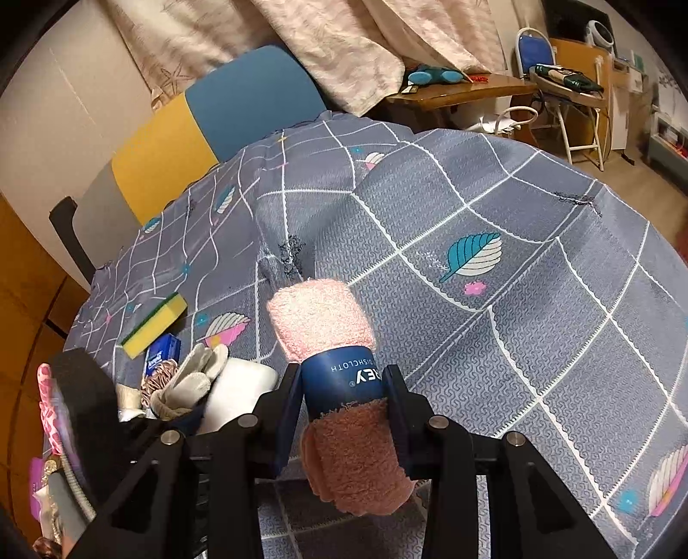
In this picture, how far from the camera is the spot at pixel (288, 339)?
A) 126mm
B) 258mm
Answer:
A)
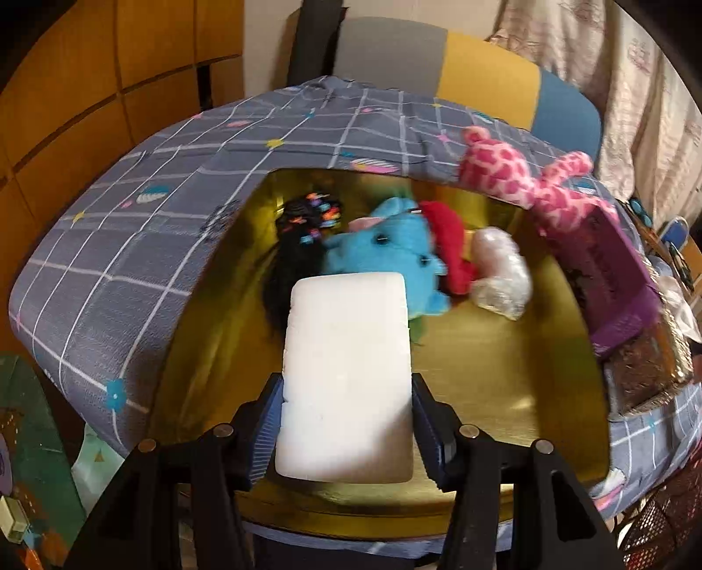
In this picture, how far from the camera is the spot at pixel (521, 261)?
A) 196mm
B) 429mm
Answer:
A)
